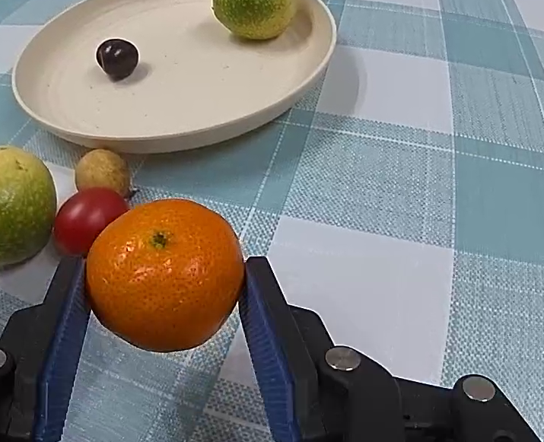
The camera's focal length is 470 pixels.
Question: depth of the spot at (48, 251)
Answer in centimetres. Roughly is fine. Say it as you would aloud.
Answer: eighteen centimetres

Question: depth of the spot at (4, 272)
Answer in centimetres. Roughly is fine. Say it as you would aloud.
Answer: eighteen centimetres

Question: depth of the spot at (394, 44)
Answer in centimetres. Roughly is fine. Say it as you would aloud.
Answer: twenty-eight centimetres

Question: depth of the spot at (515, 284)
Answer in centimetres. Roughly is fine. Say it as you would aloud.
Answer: seventeen centimetres

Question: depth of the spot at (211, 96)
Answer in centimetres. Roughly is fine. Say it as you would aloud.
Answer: twenty-five centimetres

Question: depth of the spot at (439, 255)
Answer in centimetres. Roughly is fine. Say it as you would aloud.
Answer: eighteen centimetres

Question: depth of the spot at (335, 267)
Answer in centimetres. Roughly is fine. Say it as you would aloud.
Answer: eighteen centimetres

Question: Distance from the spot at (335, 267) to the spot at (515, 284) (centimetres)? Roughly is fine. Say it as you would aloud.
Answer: eight centimetres

